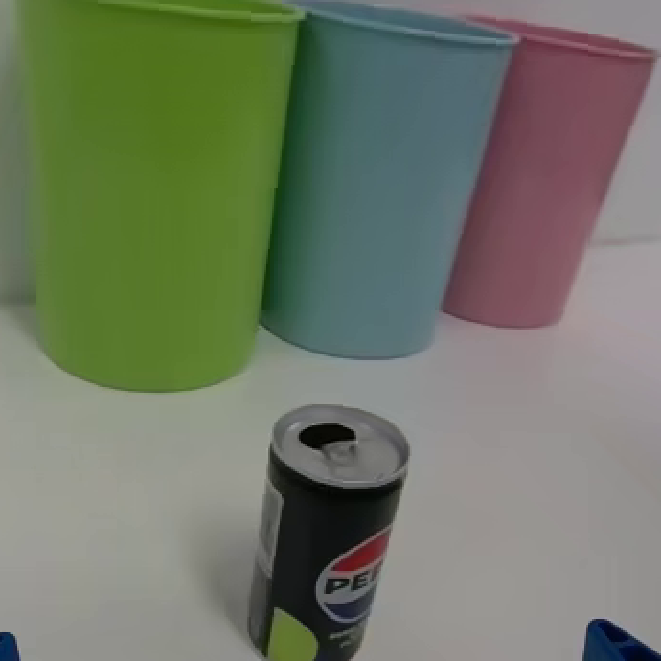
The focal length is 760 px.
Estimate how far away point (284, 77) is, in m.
0.431
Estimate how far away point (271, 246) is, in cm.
55.4
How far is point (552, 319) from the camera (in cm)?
67.2
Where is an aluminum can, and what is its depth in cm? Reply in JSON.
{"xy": [334, 539], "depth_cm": 27.3}
